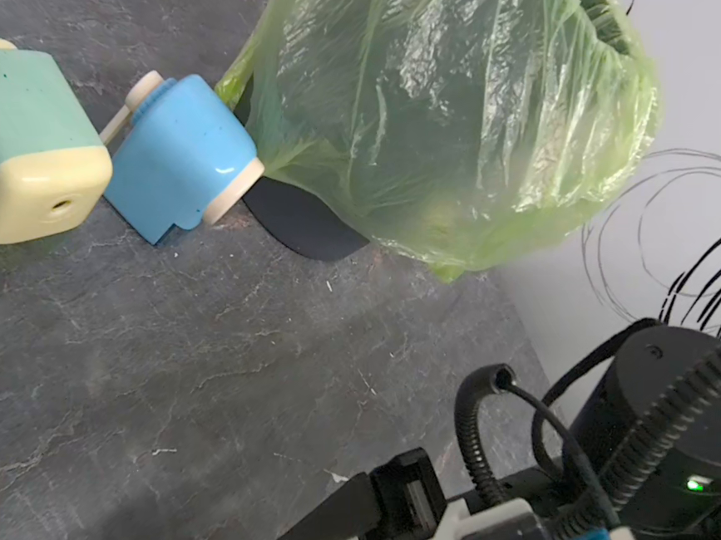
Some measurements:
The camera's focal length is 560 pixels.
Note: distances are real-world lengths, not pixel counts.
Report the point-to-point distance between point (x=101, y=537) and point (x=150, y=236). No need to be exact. The estimated distance from point (x=150, y=236) to point (x=101, y=537) is 17 cm.
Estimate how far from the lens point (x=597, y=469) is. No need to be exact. The distance between the lens and point (x=597, y=469) is 22 cm.
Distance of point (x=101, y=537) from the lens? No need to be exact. The distance from the camera to point (x=101, y=537) is 25 cm.
